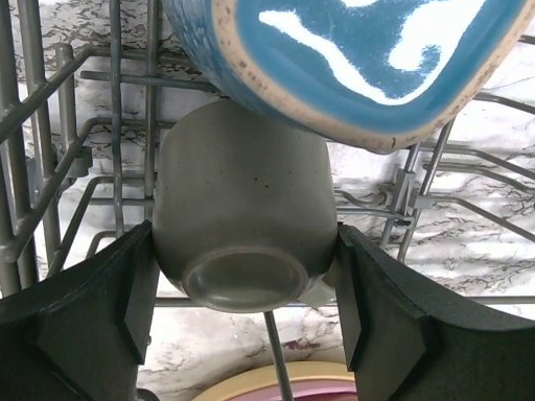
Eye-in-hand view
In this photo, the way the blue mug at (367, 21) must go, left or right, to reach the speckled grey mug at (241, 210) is left.
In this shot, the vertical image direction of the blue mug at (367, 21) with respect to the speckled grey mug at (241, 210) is up.
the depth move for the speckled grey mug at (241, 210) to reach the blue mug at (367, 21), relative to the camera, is closer
